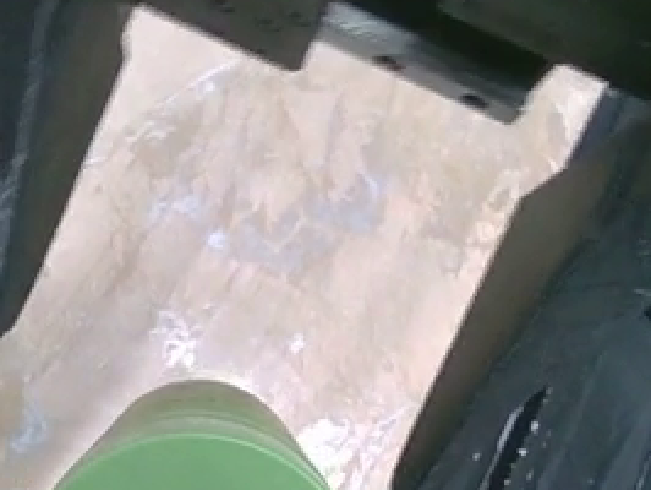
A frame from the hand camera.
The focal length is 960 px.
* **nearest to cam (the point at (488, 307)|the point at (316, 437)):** the point at (488, 307)
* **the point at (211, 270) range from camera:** 385 mm
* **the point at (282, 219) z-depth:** 408 mm
